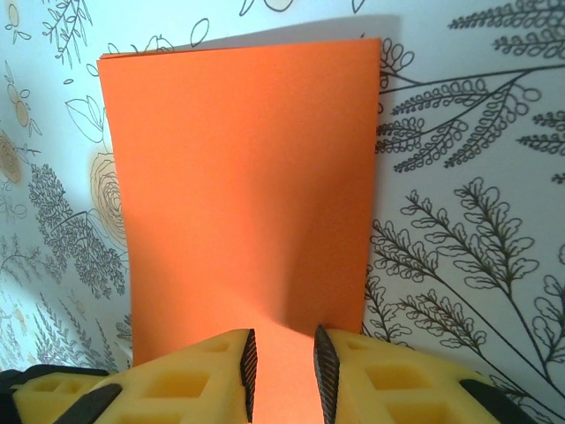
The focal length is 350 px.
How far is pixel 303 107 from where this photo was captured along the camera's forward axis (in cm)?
7.4

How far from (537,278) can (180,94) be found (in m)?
0.091

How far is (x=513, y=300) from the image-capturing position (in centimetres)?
6.3

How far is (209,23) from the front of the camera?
84mm

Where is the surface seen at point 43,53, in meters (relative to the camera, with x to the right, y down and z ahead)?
(-0.095, -0.062, 0.134)

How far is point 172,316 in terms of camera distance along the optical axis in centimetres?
13.1

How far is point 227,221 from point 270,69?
4.3 centimetres

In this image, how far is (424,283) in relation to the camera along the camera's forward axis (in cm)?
7.2

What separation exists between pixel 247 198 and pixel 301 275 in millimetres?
24

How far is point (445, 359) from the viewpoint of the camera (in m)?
0.074

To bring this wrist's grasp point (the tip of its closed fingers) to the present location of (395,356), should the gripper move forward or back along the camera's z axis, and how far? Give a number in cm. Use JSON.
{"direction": "back", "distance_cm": 2.2}

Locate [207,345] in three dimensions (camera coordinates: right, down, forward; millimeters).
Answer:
(-18, 31, 78)

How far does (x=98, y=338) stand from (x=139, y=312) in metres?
0.061

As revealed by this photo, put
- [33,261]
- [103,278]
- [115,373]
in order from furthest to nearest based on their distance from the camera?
[33,261], [115,373], [103,278]

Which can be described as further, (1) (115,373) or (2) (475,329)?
(1) (115,373)

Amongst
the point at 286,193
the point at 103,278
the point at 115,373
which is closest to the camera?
the point at 286,193

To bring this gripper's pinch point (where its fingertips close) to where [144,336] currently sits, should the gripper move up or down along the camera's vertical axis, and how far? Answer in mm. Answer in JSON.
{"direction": "down", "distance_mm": 19}

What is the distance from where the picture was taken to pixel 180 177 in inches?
4.08

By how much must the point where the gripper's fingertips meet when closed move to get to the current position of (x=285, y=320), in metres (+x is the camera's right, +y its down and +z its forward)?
(-0.001, -0.005, 0.003)

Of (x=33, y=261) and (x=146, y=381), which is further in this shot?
(x=33, y=261)

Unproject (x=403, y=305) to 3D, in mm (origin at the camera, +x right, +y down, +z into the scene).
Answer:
(26, 21, 76)

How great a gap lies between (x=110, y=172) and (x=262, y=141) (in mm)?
77

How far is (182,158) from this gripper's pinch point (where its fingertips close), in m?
0.060

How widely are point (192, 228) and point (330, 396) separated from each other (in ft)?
0.201

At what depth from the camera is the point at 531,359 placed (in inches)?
2.52

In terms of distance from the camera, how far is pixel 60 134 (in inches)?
5.70
